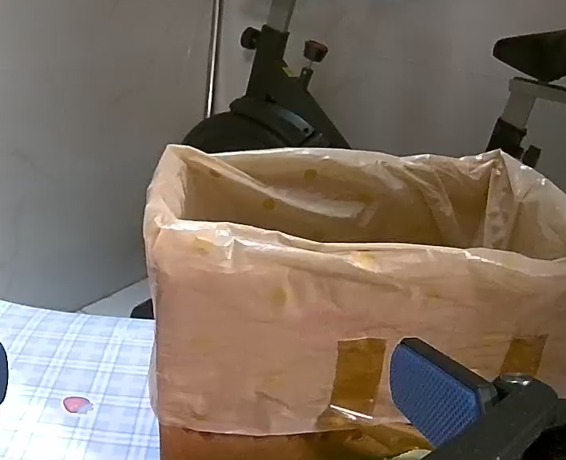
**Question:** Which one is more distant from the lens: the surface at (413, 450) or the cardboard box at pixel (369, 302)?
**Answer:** The surface at (413, 450).

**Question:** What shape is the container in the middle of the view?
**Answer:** Rectangular, like a box

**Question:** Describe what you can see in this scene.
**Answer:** A cardboard box lined with a thin, translucent plastic bag stands on a surface with a pale blue and white checked covering, with a small pinkish-red item or mark to its left. Part of a black gripper with a blue textured pad is visible at the lower right. Behind the box is what looks like exercise equipment in front of a plain grey wall.

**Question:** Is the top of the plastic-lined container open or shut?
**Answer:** Open

